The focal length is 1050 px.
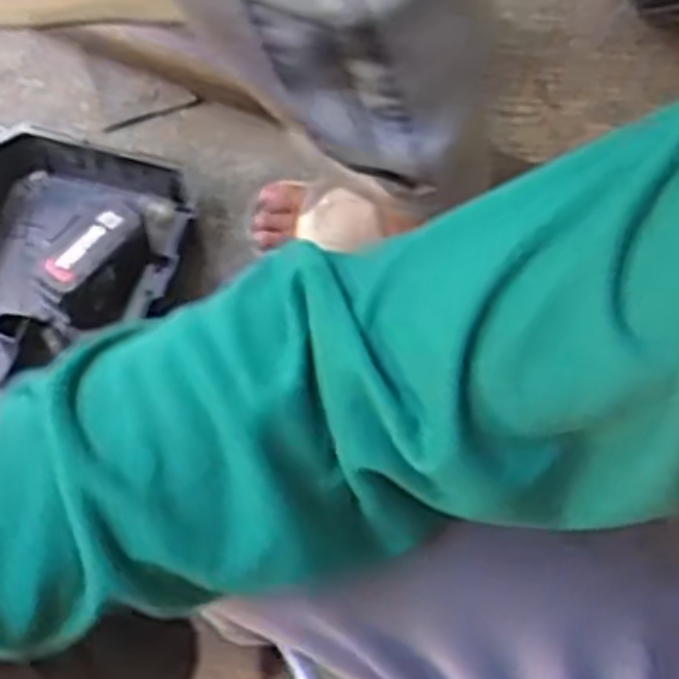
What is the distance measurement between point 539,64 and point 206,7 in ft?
2.039

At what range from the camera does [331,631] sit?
1.512 ft

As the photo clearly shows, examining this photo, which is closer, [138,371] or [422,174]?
[138,371]

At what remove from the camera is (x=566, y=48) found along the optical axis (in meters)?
1.177

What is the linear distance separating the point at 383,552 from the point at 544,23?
2.997 feet

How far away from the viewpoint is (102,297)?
1.001m

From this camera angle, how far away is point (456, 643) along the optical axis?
18.77 inches

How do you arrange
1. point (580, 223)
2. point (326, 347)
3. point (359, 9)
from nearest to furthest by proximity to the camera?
point (580, 223)
point (326, 347)
point (359, 9)

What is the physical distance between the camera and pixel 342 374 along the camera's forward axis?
14.08 inches

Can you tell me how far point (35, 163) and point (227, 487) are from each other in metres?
0.794

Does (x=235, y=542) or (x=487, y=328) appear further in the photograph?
(x=235, y=542)

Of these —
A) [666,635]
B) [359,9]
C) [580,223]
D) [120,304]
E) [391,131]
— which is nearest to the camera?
[580,223]

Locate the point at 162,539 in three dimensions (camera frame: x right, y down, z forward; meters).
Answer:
(-0.060, 0.068, 0.357)

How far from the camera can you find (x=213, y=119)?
115.5 centimetres

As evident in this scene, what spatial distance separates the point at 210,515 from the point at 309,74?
0.364m

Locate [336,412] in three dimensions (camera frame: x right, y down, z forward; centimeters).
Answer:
(-0.1, 2.5, 36.4)

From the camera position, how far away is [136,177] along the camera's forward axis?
1067 mm

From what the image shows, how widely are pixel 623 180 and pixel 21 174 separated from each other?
882mm

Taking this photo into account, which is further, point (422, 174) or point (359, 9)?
point (422, 174)

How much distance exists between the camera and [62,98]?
3.721 ft

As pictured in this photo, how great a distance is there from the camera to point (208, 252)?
3.347 feet

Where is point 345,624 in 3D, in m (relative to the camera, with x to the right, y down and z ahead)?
(0.002, 0.124, 0.459)

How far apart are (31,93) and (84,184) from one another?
13.8 centimetres
